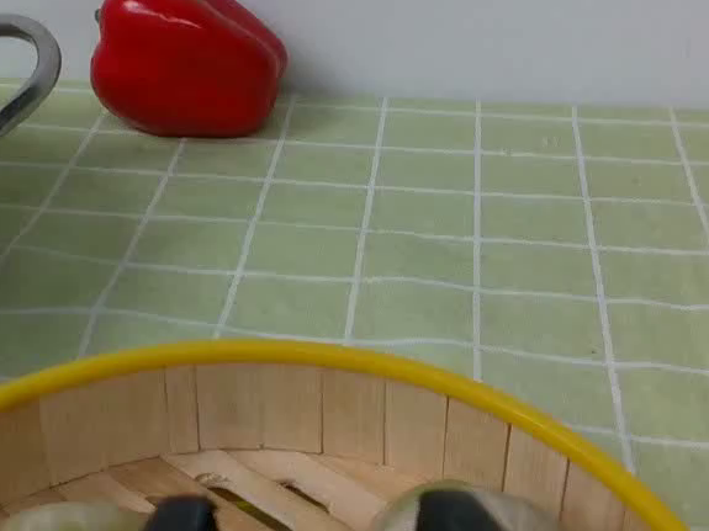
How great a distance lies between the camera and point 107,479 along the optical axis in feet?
1.049

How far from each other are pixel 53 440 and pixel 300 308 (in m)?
0.131

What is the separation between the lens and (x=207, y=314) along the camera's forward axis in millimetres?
412

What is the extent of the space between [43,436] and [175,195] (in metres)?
0.203

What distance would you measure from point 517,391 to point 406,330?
0.049 m

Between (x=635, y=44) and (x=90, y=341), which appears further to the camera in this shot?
(x=635, y=44)

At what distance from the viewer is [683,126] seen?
546mm

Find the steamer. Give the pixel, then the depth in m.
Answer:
(233, 424), 0.332 m

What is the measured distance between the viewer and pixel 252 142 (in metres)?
0.538

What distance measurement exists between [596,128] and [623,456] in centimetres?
23.3

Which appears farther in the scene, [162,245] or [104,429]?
[162,245]

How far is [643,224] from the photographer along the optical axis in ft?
1.543

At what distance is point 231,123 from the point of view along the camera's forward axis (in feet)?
1.754

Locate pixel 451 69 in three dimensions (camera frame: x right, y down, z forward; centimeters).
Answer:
(4.9, -9.9, 57.2)

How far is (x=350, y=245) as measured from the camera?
0.457m

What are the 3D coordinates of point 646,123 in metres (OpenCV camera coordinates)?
(0.139, -0.068, 0.549)

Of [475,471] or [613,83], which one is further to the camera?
[613,83]

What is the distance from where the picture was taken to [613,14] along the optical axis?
54.4 cm
